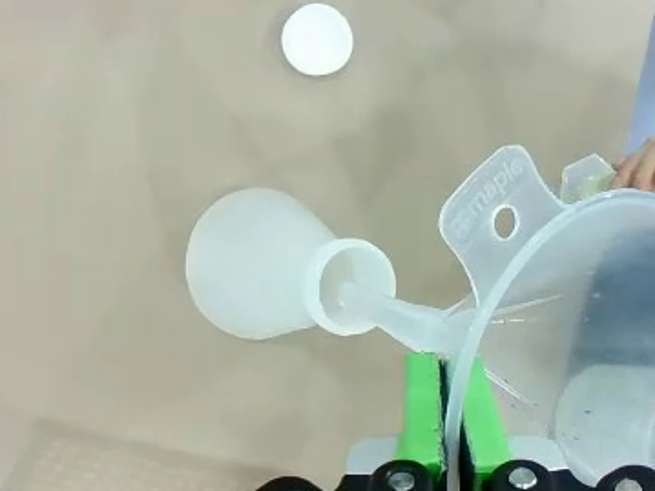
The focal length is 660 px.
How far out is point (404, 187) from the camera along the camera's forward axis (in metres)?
0.520

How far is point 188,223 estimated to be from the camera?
0.455 metres

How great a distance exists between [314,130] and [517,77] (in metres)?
0.202

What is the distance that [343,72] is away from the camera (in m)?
0.495

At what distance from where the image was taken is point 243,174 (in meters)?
0.468

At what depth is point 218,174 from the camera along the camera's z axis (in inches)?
18.15

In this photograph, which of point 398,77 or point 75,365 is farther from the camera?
point 398,77

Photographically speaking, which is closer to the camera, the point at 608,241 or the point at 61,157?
the point at 608,241

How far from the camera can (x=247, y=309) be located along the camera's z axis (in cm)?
42.3

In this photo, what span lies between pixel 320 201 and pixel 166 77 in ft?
0.473

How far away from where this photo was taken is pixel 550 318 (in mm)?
183

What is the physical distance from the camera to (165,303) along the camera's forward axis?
45.1 cm

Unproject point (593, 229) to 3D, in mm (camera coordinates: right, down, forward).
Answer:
(64, -4, 151)

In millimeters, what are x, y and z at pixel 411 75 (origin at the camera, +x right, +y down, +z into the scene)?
(66, -136, 518)

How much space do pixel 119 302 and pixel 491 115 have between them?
33.9 cm

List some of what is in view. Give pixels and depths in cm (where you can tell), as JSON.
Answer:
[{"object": "clear plastic funnel", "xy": [604, 313]}, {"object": "frosted conical flask", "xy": [249, 265]}, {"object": "white round cap", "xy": [322, 39], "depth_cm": 48.0}]

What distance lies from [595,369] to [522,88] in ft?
1.412

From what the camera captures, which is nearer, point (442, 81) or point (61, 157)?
point (61, 157)
